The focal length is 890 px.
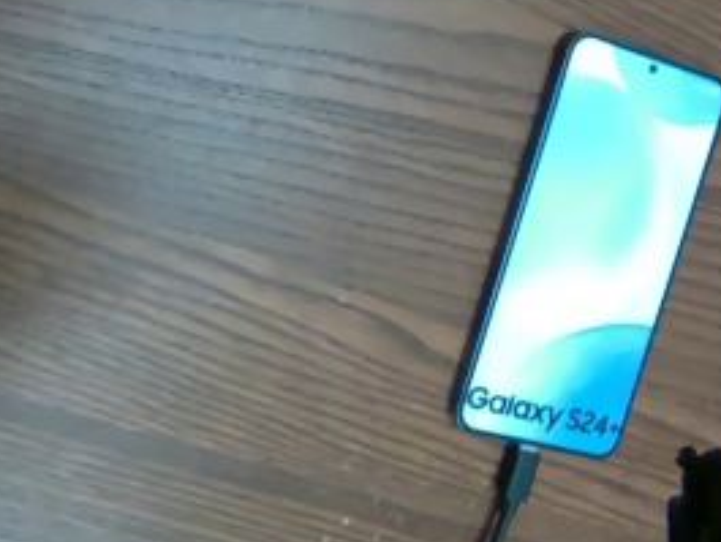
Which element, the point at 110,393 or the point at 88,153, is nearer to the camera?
the point at 88,153

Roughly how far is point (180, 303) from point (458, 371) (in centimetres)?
11.5

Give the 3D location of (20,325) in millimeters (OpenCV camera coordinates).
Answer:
(-115, 19, 288)

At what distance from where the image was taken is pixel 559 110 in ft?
1.128

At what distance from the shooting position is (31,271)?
286 mm

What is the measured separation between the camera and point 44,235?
0.934ft

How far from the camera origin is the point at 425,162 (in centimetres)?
33.6

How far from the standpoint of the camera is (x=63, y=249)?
28.8cm

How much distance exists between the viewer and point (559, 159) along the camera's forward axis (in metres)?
0.349

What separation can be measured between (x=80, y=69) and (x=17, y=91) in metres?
0.022

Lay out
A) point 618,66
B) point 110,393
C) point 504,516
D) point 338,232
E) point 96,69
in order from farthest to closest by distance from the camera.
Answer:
1. point 504,516
2. point 618,66
3. point 338,232
4. point 110,393
5. point 96,69

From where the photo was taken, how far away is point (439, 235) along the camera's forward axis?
344 millimetres

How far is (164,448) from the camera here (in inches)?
12.53

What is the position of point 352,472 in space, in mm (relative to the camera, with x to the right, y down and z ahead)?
(-5, 76, 351)

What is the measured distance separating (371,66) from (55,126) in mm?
115

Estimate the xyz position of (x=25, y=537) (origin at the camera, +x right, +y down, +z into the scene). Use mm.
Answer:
(-118, 95, 305)

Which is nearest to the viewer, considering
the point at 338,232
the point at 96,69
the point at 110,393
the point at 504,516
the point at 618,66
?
the point at 96,69

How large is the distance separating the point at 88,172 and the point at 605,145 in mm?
195

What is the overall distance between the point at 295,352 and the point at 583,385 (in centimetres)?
11.9

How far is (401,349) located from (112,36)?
0.159 m

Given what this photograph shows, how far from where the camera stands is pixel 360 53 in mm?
317

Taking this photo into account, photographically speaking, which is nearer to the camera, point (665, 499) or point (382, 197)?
point (382, 197)

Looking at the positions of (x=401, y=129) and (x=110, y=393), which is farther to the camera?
(x=401, y=129)
